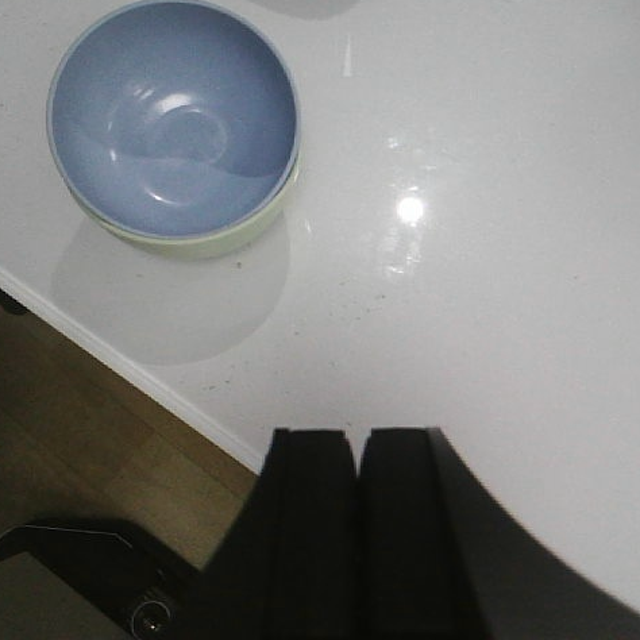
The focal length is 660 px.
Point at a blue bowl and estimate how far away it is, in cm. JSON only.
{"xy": [174, 114], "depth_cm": 42.2}
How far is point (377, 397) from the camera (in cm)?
37.7
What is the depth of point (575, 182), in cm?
44.2
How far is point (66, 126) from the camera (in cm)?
36.6
